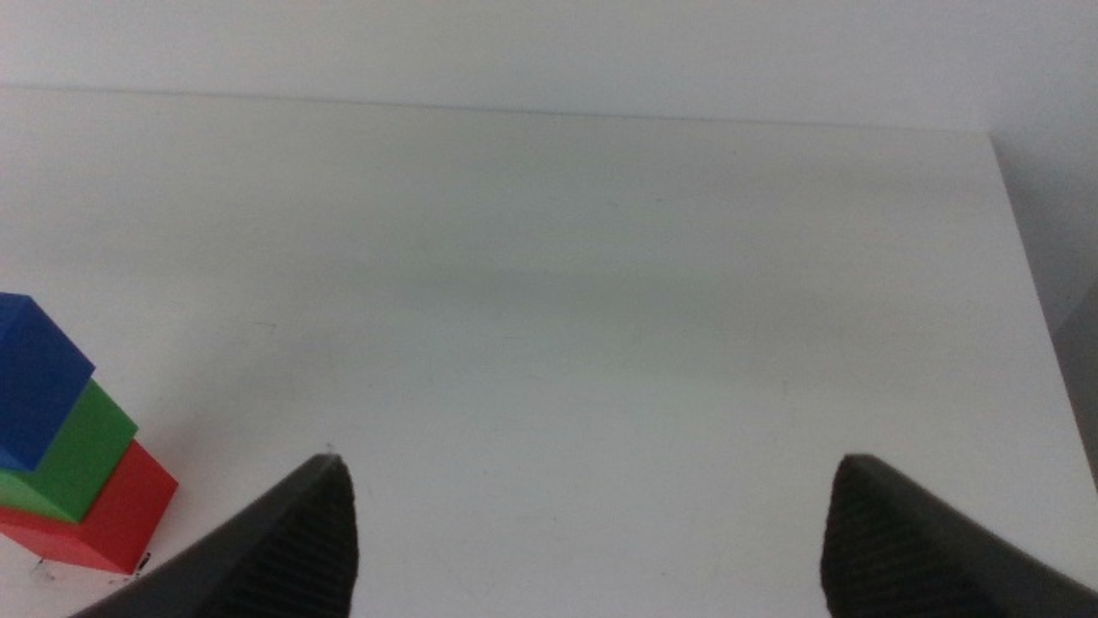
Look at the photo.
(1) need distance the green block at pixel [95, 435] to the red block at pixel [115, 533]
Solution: Roughly 5.4 cm
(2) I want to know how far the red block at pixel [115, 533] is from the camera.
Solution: Roughly 36.4 cm
